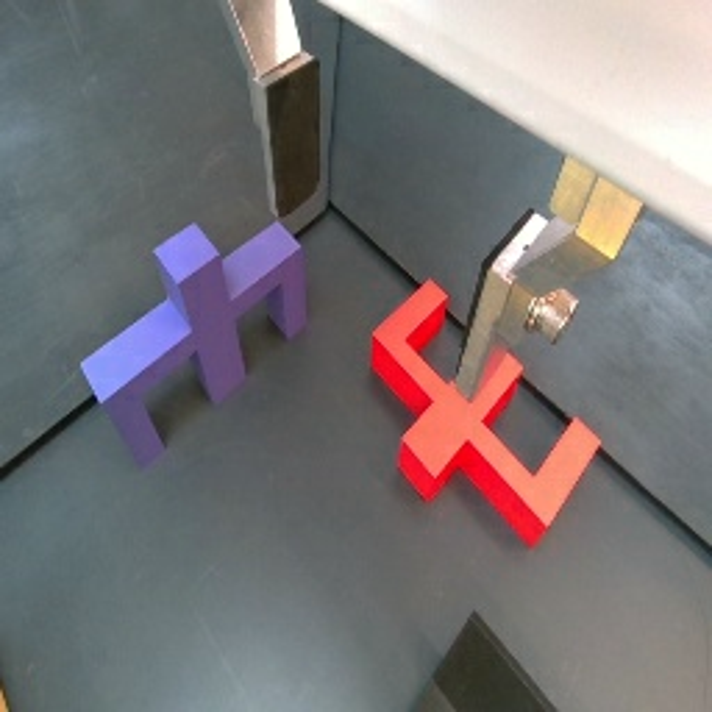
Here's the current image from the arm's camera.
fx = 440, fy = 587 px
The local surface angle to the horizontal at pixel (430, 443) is 1°.
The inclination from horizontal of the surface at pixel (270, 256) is 1°.
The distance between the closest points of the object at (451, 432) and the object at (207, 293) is 61 mm.
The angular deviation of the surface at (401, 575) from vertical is 90°.
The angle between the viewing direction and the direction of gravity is 38°.
